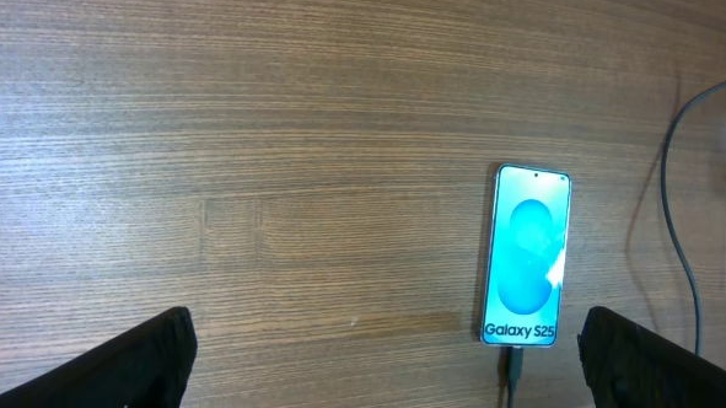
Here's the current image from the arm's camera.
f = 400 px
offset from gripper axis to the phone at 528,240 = right: 4 inches / down: 4 inches
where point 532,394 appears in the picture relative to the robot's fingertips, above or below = below
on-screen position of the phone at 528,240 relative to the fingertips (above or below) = above
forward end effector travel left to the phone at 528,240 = 8 inches
